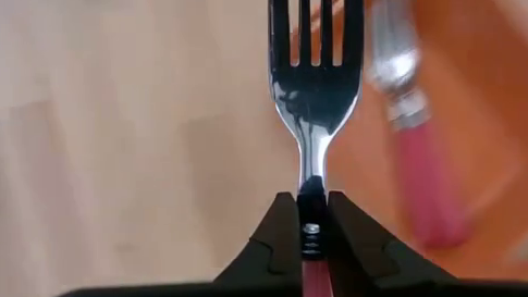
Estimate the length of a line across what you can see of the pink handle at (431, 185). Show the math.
Physical span ≈ 3.5 cm
Edges: (403, 195), (448, 180)
Span in the image = √((448 - 403)² + (195 - 180)²) = 47 px
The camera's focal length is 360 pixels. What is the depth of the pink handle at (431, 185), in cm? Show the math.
Depth = focal length · physical span / span in the image = 360 · 3.5 / 47 = 26.8 cm
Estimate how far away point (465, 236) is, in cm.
26.1
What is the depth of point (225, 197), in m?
0.281
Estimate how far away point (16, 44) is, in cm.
27.3
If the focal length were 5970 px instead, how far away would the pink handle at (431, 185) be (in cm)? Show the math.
Depth = focal length · physical span / span in the image = 5970 · 3.5 / 47 = 444.6 cm
